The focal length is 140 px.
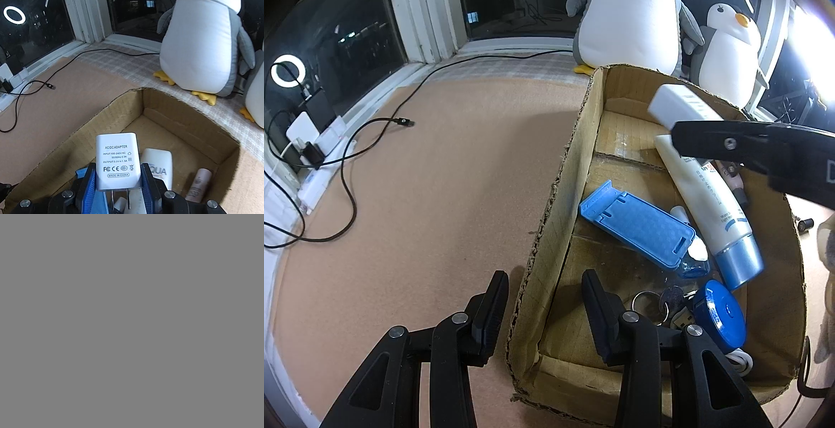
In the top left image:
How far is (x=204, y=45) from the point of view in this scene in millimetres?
211

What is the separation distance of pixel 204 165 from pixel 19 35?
0.603 meters

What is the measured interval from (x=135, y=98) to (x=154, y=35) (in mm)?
325

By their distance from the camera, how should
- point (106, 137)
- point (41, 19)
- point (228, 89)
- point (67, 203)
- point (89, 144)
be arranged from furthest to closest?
point (41, 19) → point (228, 89) → point (89, 144) → point (106, 137) → point (67, 203)

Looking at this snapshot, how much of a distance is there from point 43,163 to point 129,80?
24.6 cm

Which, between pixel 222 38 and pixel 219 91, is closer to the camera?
pixel 222 38

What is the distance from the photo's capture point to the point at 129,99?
0.210 metres

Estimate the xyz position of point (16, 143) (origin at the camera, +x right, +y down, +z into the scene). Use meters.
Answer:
(-0.243, 0.067, 0.224)

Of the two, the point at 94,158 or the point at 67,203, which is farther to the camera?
the point at 94,158

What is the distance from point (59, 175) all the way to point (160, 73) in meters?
0.291

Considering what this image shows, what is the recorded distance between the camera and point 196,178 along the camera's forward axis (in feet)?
0.493

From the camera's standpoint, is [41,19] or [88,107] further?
[41,19]

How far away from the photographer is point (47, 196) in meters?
0.147

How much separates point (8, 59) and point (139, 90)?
0.404 meters

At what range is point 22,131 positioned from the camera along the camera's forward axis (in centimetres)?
24.4

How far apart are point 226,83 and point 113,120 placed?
0.740 ft

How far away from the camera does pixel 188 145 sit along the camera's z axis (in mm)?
198

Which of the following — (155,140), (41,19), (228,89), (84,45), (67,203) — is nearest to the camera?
(67,203)

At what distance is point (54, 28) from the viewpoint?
0.436 metres

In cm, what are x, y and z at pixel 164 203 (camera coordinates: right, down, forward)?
(2.0, 5.3, 6.6)

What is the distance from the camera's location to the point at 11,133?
0.243 m

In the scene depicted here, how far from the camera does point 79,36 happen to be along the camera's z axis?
1.684 feet

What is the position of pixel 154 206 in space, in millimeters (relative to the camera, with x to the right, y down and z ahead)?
(13, 52, 63)
